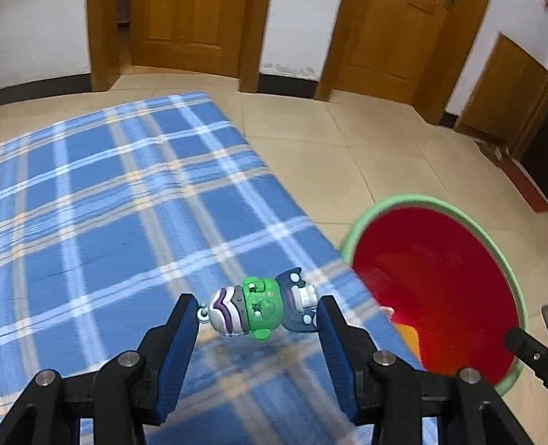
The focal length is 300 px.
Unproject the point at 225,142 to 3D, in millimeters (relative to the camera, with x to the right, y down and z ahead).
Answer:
(-48, -81, 293)

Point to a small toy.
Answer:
(260, 309)

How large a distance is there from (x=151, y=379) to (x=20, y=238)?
8.02 inches

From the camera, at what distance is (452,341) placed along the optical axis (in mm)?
360

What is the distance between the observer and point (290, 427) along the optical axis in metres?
0.14

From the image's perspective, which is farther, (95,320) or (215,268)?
(215,268)

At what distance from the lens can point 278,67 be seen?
1.52m

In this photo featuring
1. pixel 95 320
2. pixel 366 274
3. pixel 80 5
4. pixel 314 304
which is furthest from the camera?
pixel 80 5

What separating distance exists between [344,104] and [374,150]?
483 mm

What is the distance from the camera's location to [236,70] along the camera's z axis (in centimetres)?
167.0

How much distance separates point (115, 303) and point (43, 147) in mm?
221

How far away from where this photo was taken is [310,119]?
59.29 inches

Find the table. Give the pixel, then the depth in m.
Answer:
(46, 220), 0.193 m

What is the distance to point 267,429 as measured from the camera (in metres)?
0.13

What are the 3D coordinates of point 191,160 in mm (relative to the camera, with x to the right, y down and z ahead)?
(-76, -58, 266)

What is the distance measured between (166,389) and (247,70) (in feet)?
5.59

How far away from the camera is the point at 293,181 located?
114.5 cm

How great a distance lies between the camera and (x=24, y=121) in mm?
1166

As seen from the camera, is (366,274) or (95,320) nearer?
(95,320)
